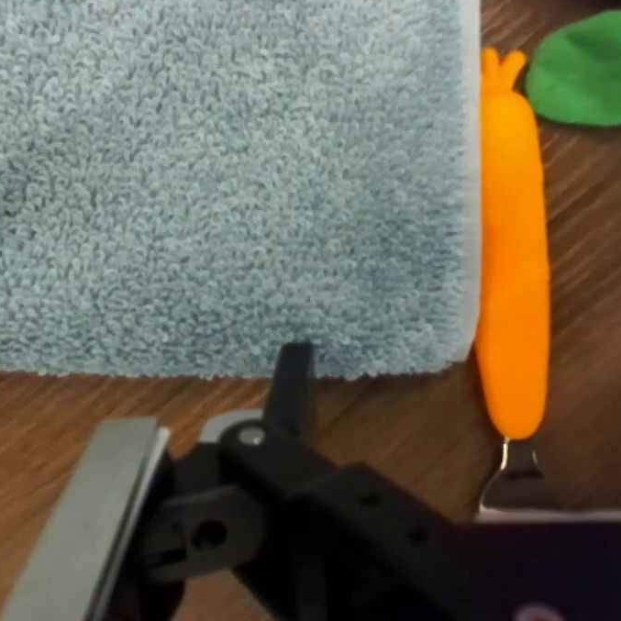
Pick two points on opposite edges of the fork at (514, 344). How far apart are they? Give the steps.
Actual size ≈ 12.5 cm
Opposite edges: (510, 53), (517, 508)
Size in pixels = √((517 − 510)² + (508 − 53)²) = 455 px
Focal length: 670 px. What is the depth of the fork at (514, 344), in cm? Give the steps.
Depth = focal length × actual size / size in pixels = 670 × 12.5 / 455 = 18.4 cm
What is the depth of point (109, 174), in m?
0.155
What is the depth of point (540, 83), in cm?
17.6
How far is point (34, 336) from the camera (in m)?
0.157
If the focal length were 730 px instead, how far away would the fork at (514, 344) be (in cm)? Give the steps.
Depth = focal length × actual size / size in pixels = 730 × 12.5 / 455 = 20.1 cm
